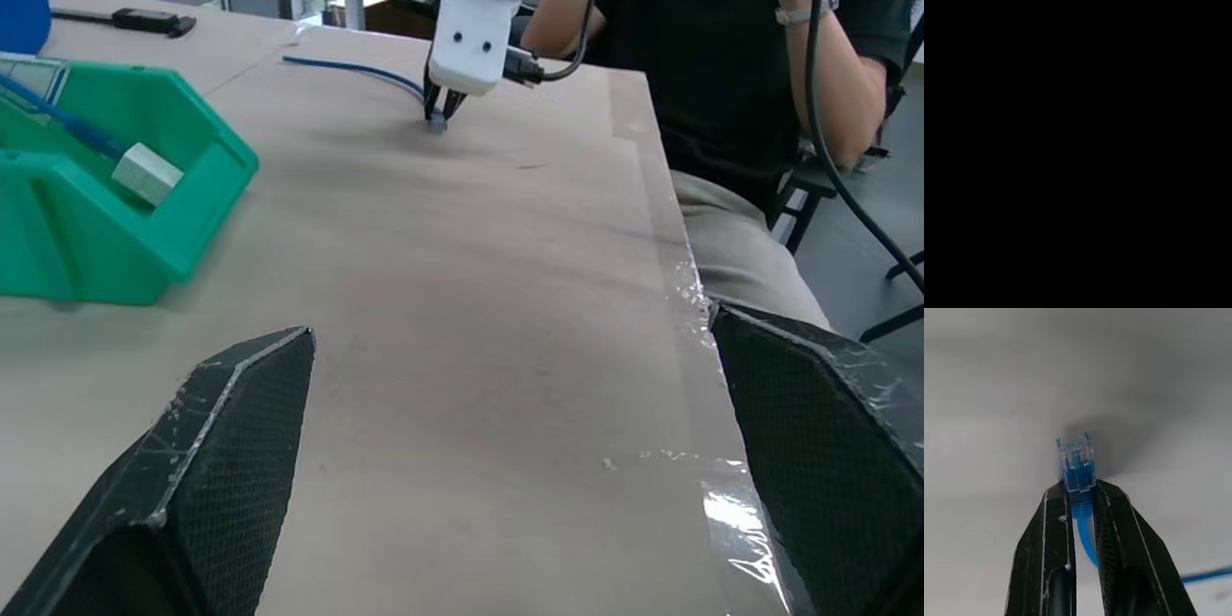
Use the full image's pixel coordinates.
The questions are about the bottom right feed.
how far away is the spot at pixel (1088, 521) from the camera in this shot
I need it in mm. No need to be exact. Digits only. 102
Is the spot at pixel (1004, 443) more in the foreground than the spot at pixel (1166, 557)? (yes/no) no
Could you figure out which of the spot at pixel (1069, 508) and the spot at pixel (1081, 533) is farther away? spot at pixel (1081, 533)
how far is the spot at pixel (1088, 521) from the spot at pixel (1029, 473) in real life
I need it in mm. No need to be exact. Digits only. 30
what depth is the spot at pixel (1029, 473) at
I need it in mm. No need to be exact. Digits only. 100
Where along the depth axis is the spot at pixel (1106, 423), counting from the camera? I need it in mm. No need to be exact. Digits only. 95
